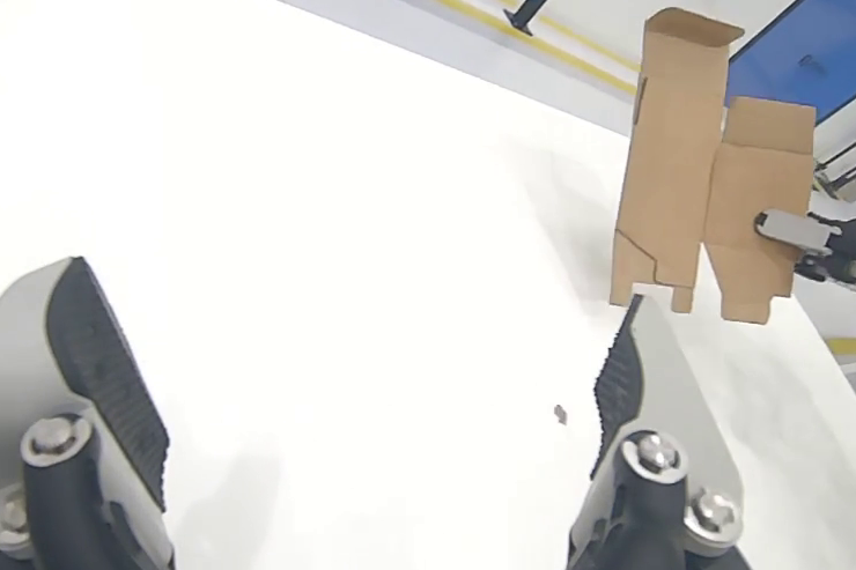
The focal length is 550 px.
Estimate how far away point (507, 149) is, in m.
0.501
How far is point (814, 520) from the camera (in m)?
0.445
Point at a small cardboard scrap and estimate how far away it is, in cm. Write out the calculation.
Pixel: (692, 187)
Edge pixels: (629, 153), (811, 180)
Span in pixels = sqrt((811 - 629)**2 + (180 - 153)**2) = 184 px
Real span ~ 14.6 cm
Depth = focal length * real span / span in pixels = 550 * 14.6 / 184 = 43.6 cm
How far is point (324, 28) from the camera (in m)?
0.444
